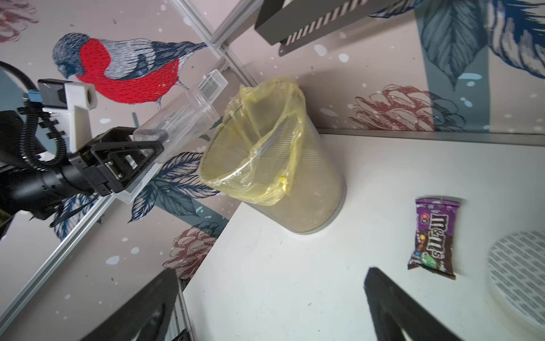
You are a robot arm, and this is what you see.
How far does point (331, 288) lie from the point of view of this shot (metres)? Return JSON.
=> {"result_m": 0.39}
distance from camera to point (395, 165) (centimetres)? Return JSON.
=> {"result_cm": 44}
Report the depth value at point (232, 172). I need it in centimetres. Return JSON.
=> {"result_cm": 31}
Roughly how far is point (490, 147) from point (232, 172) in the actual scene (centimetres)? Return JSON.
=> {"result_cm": 47}
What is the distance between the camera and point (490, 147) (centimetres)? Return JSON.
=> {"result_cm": 35}
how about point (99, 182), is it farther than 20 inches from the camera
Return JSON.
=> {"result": false}
